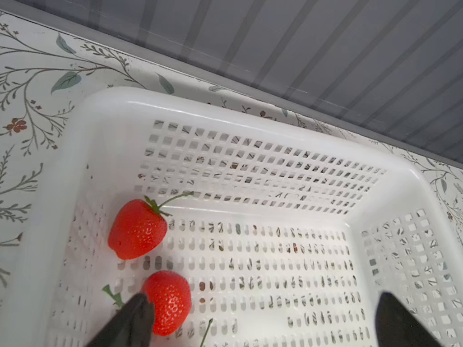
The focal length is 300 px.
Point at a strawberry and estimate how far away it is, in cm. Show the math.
Location: (140, 227)
Edge pixels: (124, 205), (166, 231)
Span in the image = sqrt((166 - 124)**2 + (231 - 205)**2) = 49 px
True span ~ 3.8 cm
Distance = focal length * true span / span in the image = 300 * 3.8 / 49 = 23.3 cm
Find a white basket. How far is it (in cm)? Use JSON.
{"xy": [311, 223], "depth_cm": 35.8}
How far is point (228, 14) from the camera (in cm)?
37.3
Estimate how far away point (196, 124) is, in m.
0.230
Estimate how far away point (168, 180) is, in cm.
26.7
